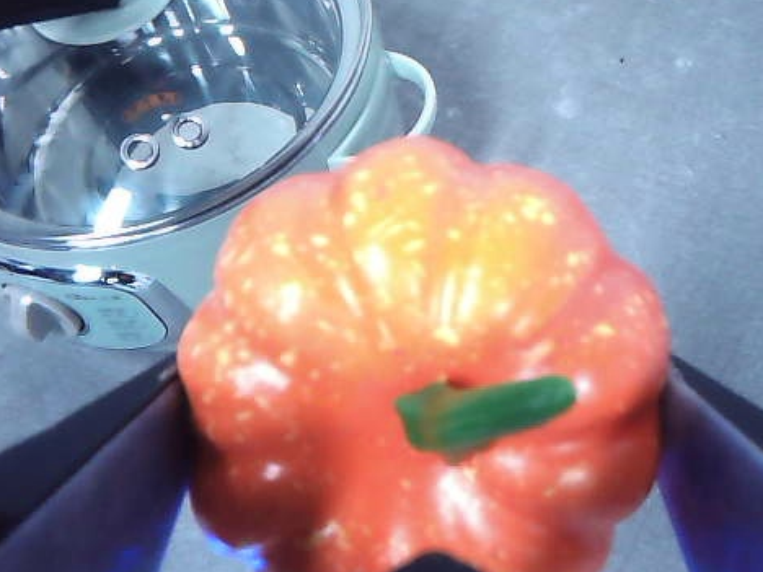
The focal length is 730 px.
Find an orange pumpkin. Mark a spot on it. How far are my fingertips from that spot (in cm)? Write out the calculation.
Where the fingertips would meet: pixel (423, 364), depth ≈ 13.4 cm
Orange pumpkin: pixel (419, 390), depth ≈ 9.6 cm
Forward = object depth - fingertip depth = 9.6 - 13.4 = -3.8 cm
Right of the fingertips ≈ 0.0 cm
Down from the fingertips ≈ -0.4 cm
Straight-line distance = sqrt(forward^2 + right^2 + down^2) = sqrt((-3.8)^2 + 0.0^2 + (-0.4)^2) = 3.8 cm
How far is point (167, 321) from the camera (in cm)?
35.3
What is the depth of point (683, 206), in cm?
44.9
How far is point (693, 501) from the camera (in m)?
0.10
